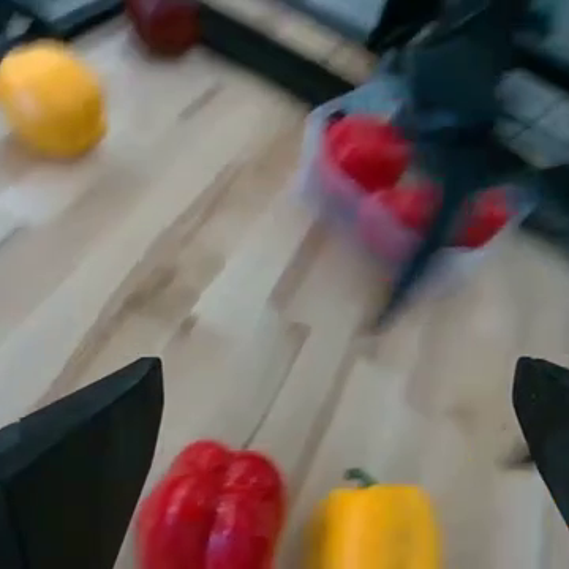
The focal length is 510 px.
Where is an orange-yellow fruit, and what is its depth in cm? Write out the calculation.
Pixel: (46, 89)
Opposite edges: (9, 124), (94, 74)
Size in pixels = √((94 - 9)² + (124 - 74)²) = 99 px
Real size ≈ 7.8 cm
Depth = focal length · real size / size in pixels = 510 · 7.8 / 99 = 40.2 cm
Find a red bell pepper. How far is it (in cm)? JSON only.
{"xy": [212, 511], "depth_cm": 24.7}
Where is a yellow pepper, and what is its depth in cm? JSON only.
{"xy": [373, 531], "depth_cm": 26.9}
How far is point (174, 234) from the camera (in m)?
0.431
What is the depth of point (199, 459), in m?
0.268
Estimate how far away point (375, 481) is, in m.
0.360
